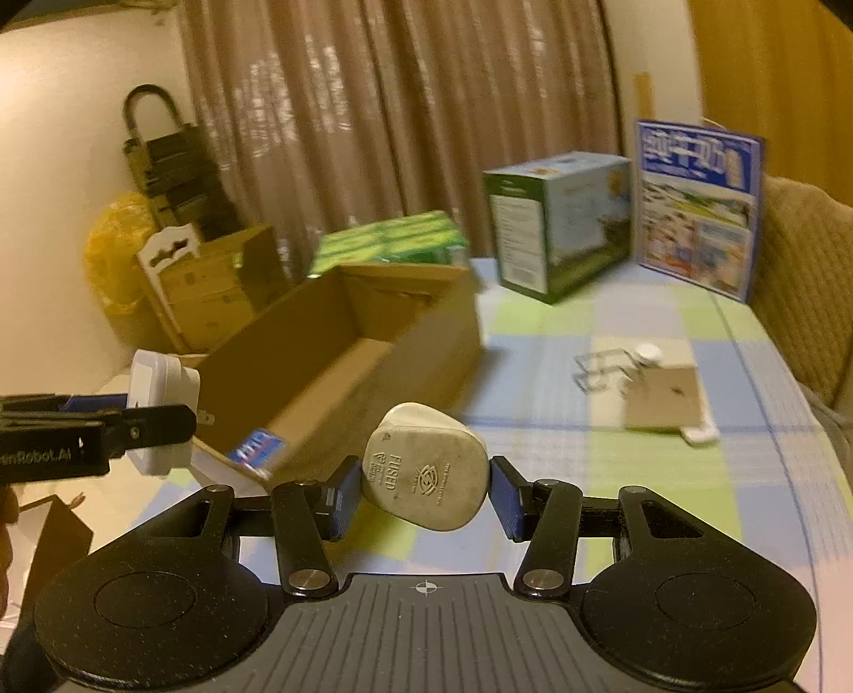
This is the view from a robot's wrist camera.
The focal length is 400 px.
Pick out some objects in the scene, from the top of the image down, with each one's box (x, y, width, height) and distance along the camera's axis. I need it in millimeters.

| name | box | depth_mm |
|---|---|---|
| brown curtain | [182, 0, 436, 277] | 1416 |
| green box | [484, 152, 147, 151] | 534 |
| yellow plastic bag | [84, 192, 73, 124] | 1140 |
| green box | [310, 211, 159, 65] | 663 |
| open cardboard box | [196, 263, 285, 226] | 557 |
| brown cardboard piece | [624, 366, 78, 63] | 377 |

